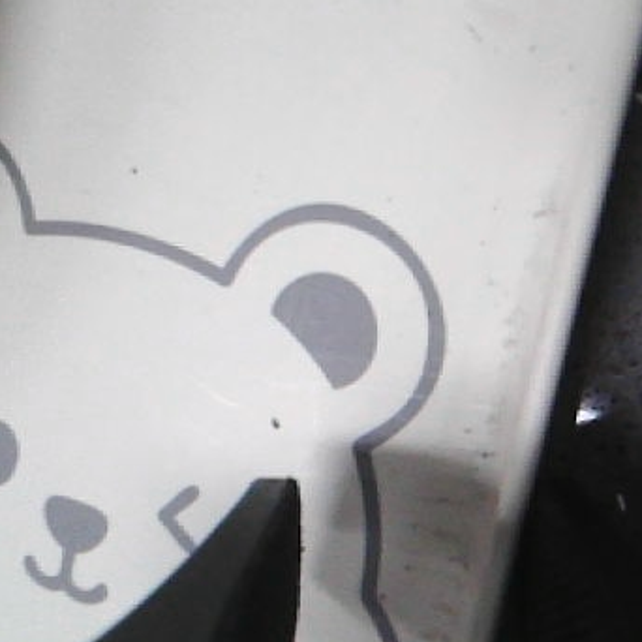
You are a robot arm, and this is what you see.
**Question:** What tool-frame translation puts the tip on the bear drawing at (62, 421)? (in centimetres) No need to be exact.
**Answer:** 6 left, 0 up, 3 forward

